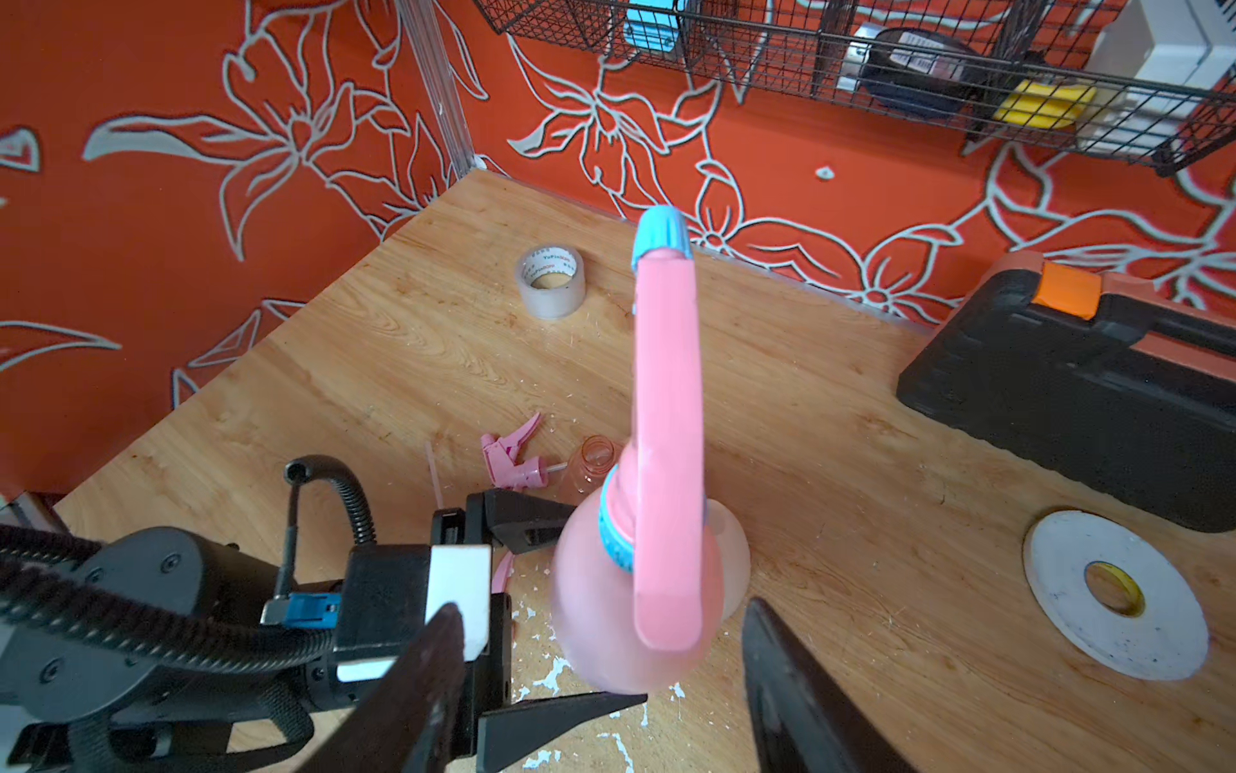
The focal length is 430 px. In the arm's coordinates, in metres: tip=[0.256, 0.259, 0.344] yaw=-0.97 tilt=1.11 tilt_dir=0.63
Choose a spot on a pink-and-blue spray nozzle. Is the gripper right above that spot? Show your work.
Pink-and-blue spray nozzle: at (666, 416)
Spot straight below the gripper: (630, 700)
Gap right in the image ≈ 0.013 m
Gap up in the image ≈ 0.032 m
Image right, in the arm's axes = (cos(yaw), sin(yaw)) = (cos(-0.97), sin(-0.97)) = (0.565, -0.825)
Image up, in the arm's axes = (-sin(yaw), cos(yaw)) = (0.825, 0.565)
Move = gap right × image right + gap up × image up = 0.013 × (0.565, -0.825) + 0.032 × (0.825, 0.565) = (0.034, 0.007) m
Target = tip + move = (0.256, 0.259) + (0.034, 0.007) = (0.290, 0.266) m
Length of the move = √(0.034² + 0.007²) = 0.035 m
Lined up (within 0.02 m)? 0.035 ≥ 0.02, so no
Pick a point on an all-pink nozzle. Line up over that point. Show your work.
All-pink nozzle: at (512, 456)
Spot straight below the gripper: (630, 700)
Gap right in the image ≈ -0.122 m
Gap up in the image ≈ 0.202 m
Image right, in the arm's axes = (cos(yaw), sin(yaw)) = (cos(-0.97), sin(-0.97)) = (0.565, -0.825)
Image up, in the arm's axes = (-sin(yaw), cos(yaw)) = (0.825, 0.565)
Move = gap right × image right + gap up × image up = -0.122 × (0.565, -0.825) + 0.202 × (0.825, 0.565) = (0.098, 0.215) m
Target = tip + move = (0.256, 0.259) + (0.098, 0.215) = (0.354, 0.474) m
Length of the move = √(0.098² + 0.215²) = 0.236 m
Lined up already (within 0.02 m)? 0.236 ≥ 0.02, so no
